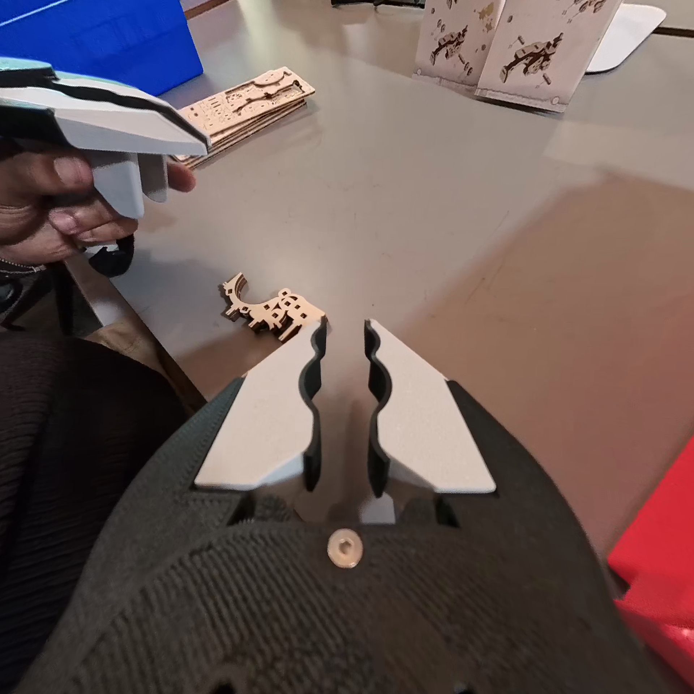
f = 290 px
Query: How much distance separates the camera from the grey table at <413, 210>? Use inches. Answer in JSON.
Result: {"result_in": 9.5}
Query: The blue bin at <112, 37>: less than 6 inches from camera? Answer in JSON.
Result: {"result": false}
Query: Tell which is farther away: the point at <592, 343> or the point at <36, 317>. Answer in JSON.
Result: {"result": "point at <36, 317>"}
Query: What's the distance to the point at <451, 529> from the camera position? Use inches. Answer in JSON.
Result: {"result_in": 2.1}
